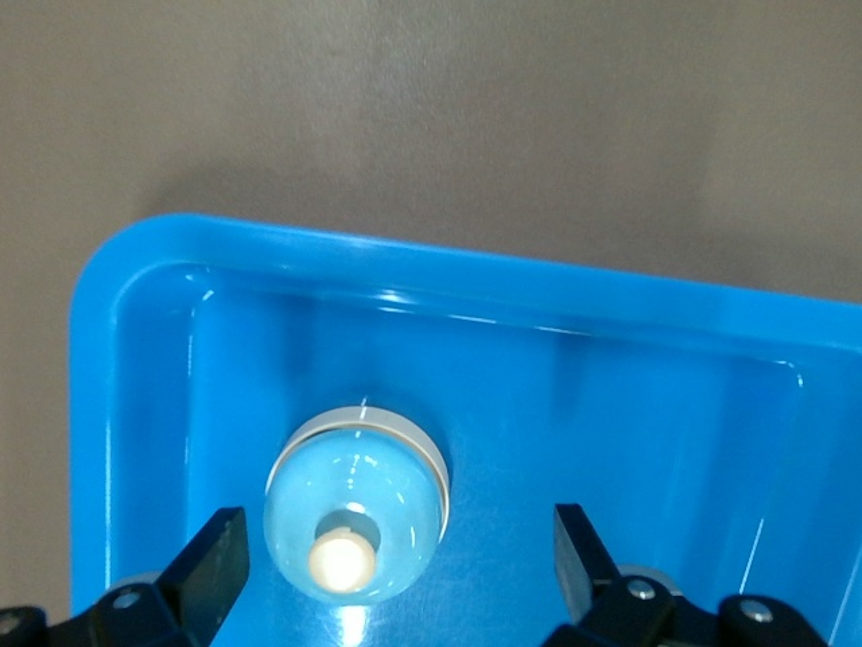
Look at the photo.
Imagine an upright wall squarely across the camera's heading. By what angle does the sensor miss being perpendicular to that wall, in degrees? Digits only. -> 12
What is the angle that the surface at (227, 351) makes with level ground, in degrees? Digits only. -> 1
